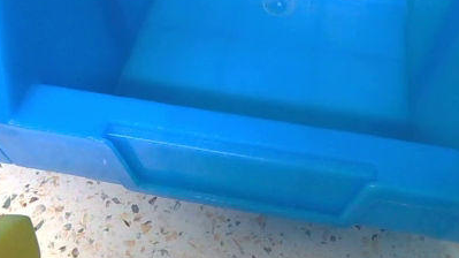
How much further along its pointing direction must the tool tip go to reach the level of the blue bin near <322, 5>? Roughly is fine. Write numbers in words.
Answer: Fifteen centimetres
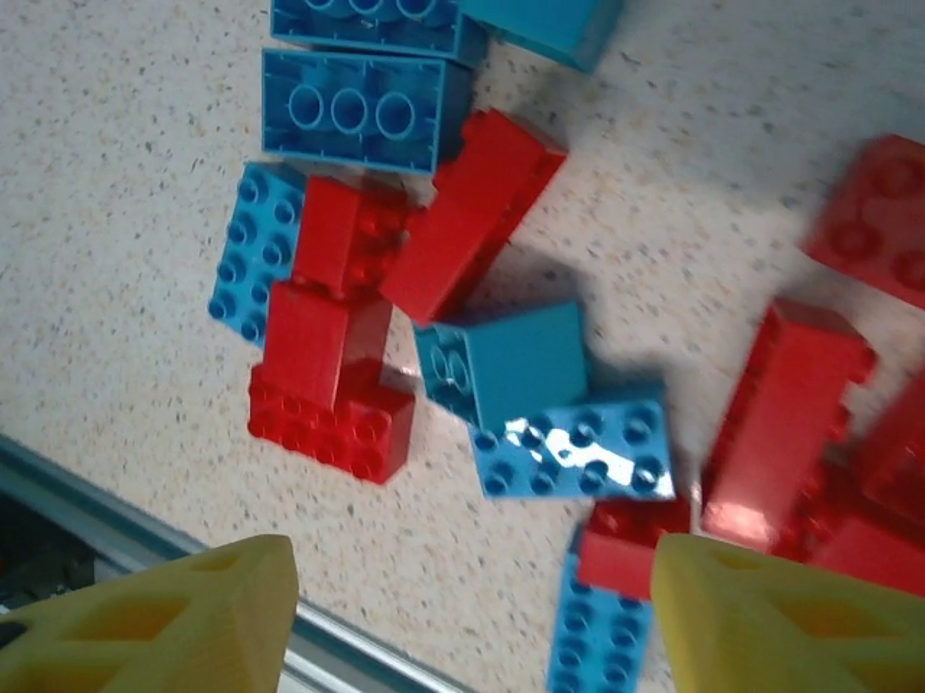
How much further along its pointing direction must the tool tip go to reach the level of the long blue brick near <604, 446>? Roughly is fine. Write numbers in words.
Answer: Eight centimetres
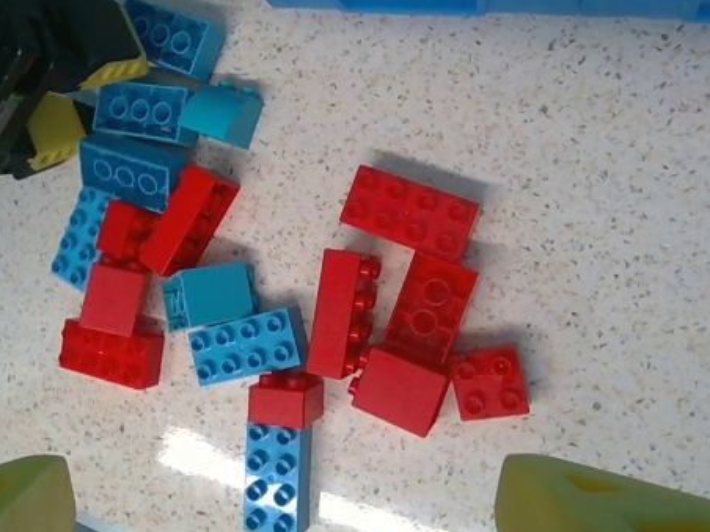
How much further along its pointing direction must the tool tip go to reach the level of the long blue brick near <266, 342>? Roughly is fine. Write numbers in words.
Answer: Twenty-one centimetres
